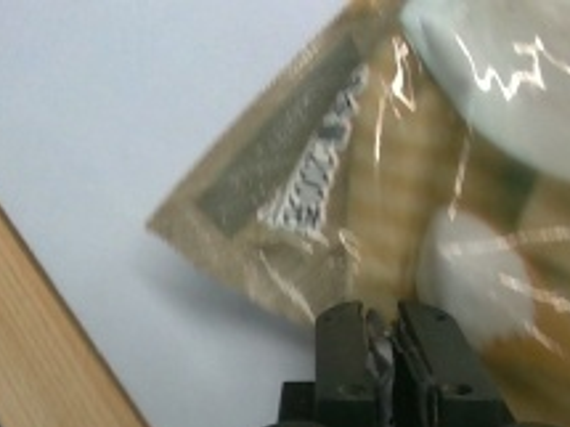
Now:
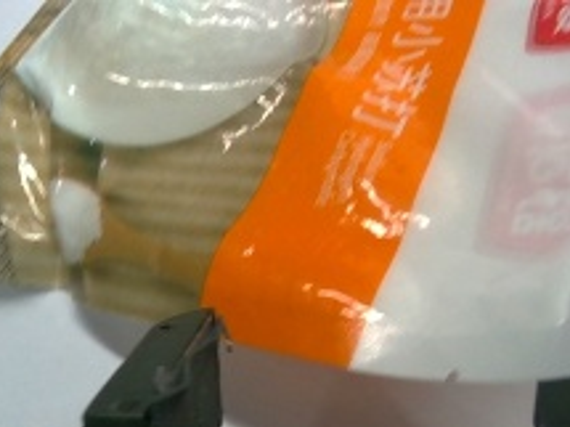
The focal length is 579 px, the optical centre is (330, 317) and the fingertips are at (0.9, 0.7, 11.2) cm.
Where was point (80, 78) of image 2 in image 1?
[520, 60]
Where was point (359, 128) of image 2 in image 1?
out of view
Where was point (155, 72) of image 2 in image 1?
out of view
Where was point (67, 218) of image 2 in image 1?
[465, 281]
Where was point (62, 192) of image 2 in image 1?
[455, 232]
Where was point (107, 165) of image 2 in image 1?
[538, 208]
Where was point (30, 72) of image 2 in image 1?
[429, 31]
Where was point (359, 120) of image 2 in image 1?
out of view
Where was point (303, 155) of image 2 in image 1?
out of view
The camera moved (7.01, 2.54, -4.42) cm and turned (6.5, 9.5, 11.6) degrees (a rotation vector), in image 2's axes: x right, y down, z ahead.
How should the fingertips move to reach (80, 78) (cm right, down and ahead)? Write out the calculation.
In image 1: (520, 60)
Lens distortion: small
Without the rotation = (520, 60) rotated by (-6.5, -9.5, -11.6) degrees = (369, 121)
Parallax in x = 369 - 80 = 289 px
Pixels from centre = 369 - 330 = 39 px
Depth = (focal length × move right - pixels from centre × move ahead) / parallax = (579 × 7.01 - 39 × (-4.42)) / 289 = (4058.79 - (-172.38)) / 289 = 4231.17 / 289 = 14.6 cm
Right of the camera = (x - centre x) × depth / focal length = (80 - 330) × 14.6 / 579 = -6.3 cm
Down from the camera = (y - centre y) × depth / focal length = (78 - 317) × 14.6 / 579 = -6.0 cm
From the fingertips = (right, down, depth) - fingertips = (-6.3, -6.0, 14.6) - (0.9, 0.7, 11.2) = (-7.2, -6.7, 3.4) cm
Between the fingers? no
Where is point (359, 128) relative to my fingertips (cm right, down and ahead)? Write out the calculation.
In image 1: out of view, so can't triangulate
Estimated depth ≈ 13.1 cm
Right of the camera = (x - centre x) × depth / focal length = (359 - 330) × 13.1 / 579 = 0.7 cm
Down from the camera = (y - centre y) × depth / focal length = (128 - 317) × 13.1 / 579 = -4.3 cm
From the fingertips = (right, down, depth) - fingertips = (0.7, -4.3, 13.1) - (0.9, 0.7, 11.2) = (-0.2, -5.0, 1.9) cm
Between the fingers? no
